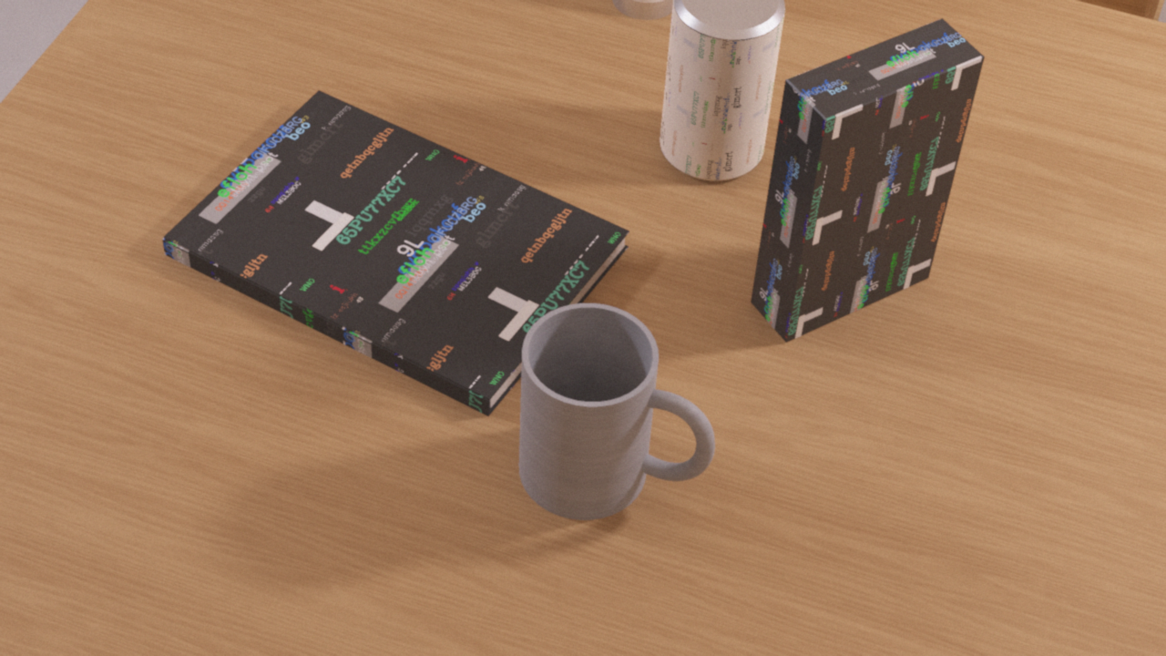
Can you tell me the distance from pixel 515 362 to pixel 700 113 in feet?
0.660

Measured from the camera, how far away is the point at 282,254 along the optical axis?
115.4 centimetres

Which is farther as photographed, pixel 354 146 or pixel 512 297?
pixel 354 146

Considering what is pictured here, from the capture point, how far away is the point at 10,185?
3.946 feet

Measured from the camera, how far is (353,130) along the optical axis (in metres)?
1.227

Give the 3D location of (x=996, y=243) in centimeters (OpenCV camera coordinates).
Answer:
(25.3, -5.2, 120.5)

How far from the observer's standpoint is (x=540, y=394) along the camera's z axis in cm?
99.1

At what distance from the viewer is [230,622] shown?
1.002 meters

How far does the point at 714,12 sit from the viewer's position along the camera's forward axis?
3.771 ft

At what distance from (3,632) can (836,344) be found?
1.600 ft

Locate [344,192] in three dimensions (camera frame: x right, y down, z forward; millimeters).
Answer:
(-144, -82, 1190)

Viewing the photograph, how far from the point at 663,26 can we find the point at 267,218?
1.048 ft

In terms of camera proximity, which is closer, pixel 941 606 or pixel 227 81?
pixel 941 606

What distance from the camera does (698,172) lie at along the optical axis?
122.2 centimetres

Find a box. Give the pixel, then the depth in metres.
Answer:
(863, 176), 1.067 metres

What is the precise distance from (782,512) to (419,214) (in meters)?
0.291

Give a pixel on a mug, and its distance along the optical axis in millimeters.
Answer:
(596, 438), 1001 millimeters

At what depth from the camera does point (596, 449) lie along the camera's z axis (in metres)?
1.008

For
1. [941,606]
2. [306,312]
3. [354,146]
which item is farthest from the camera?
[354,146]
